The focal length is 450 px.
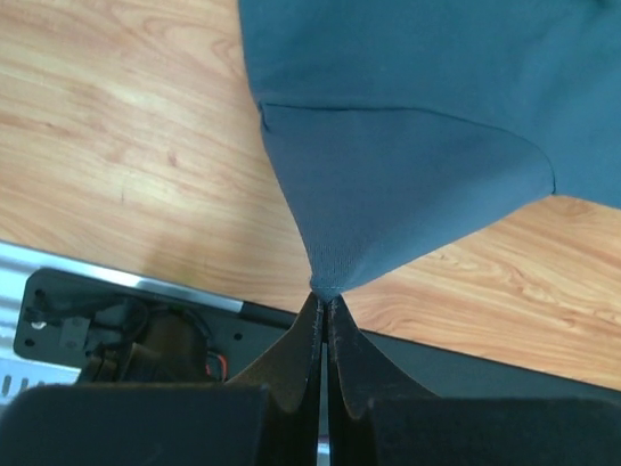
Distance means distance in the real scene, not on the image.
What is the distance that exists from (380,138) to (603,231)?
9.21 inches

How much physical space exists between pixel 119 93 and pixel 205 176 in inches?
2.93

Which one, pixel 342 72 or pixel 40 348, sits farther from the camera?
pixel 40 348

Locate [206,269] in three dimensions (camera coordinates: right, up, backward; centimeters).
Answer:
(-7.8, -2.8, -33.9)

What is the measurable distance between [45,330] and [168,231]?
0.116m

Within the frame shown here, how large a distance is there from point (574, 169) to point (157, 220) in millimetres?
326

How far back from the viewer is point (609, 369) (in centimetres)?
44.4

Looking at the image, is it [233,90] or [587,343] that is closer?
[233,90]

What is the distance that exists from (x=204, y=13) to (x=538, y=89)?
24.5 cm

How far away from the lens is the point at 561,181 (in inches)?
13.82

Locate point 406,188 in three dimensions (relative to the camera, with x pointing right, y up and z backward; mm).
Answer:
(70, 32, -321)

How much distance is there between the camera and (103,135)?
29.7cm

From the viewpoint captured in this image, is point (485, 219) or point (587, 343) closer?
point (485, 219)

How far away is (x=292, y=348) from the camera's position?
0.093 meters

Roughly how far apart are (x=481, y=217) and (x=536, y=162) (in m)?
0.061

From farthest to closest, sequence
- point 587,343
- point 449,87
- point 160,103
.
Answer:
point 587,343 → point 449,87 → point 160,103

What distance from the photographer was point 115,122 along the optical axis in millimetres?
295

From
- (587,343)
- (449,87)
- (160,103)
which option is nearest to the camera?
(160,103)

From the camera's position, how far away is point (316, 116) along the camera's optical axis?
0.313 metres

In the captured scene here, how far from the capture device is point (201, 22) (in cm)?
28.4

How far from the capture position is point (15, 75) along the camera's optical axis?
278mm

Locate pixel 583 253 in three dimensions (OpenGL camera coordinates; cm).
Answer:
(24.8, -1.9, -39.0)

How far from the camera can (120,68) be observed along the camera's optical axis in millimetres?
285
